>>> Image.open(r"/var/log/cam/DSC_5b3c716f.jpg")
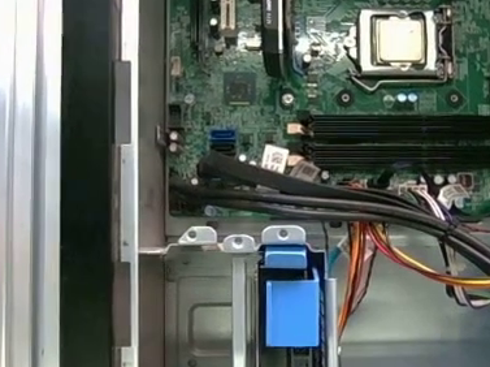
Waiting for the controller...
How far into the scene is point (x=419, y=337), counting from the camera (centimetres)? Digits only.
34.3
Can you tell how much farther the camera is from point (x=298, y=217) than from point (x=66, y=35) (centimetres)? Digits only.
7.2
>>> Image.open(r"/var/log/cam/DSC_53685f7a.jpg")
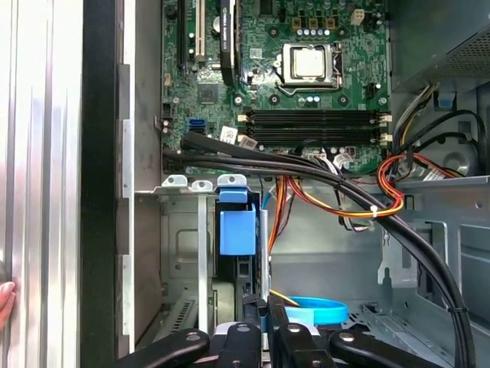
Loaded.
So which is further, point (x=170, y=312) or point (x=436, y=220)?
point (x=170, y=312)
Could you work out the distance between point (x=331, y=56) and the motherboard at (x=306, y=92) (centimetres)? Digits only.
4.8
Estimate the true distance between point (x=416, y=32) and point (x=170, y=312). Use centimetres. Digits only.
36.1
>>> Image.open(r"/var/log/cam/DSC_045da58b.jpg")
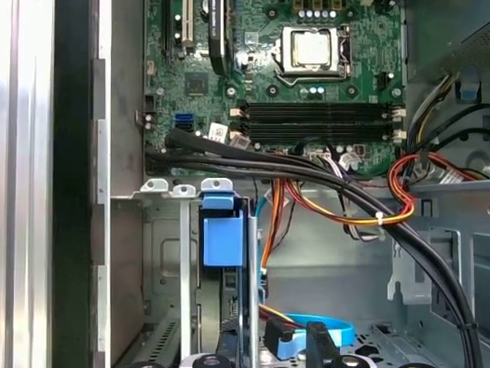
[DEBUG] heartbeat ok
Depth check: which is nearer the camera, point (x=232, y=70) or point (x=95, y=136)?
point (x=95, y=136)
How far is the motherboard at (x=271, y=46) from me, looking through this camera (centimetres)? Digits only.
35.0
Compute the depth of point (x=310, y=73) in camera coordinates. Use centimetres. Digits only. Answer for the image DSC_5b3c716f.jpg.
35.3
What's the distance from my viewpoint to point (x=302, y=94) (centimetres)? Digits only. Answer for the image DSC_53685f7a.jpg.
32.6
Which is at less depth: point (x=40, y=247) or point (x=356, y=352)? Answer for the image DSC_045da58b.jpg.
point (x=356, y=352)
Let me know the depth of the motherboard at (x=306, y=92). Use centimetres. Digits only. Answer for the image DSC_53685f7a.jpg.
32.6
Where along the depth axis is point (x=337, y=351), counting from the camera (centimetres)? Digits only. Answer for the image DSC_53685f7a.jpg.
10.2
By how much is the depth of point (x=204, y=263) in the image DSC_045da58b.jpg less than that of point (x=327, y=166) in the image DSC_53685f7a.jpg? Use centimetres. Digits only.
8.7
